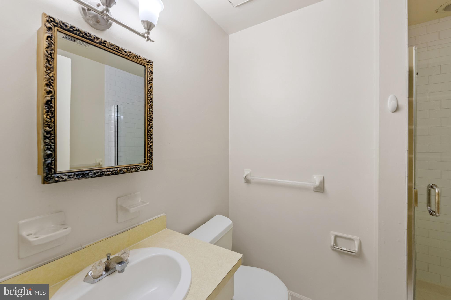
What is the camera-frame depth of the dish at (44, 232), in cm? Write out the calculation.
Edges: (18, 245), (71, 227)
Real size across the line of sight: about 19.7 cm
Apparent size = sqrt((71 - 18)^2 + (245 - 227)^2) = 56 px
Focal length: about 180 px
Depth = focal length * real size / apparent size = 180 * 19.7 / 56 = 63.3 cm
